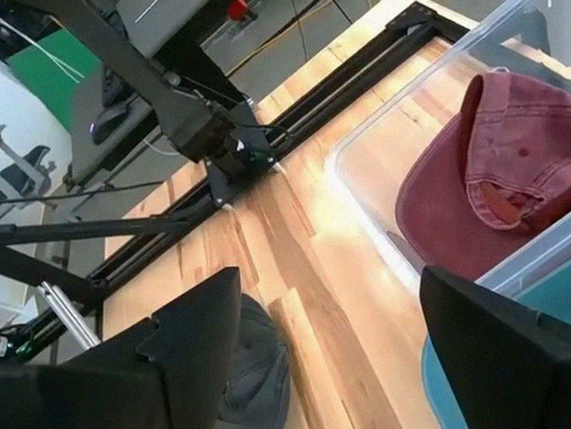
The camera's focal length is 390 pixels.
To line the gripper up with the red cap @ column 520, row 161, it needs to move 0.192 meters to the right.
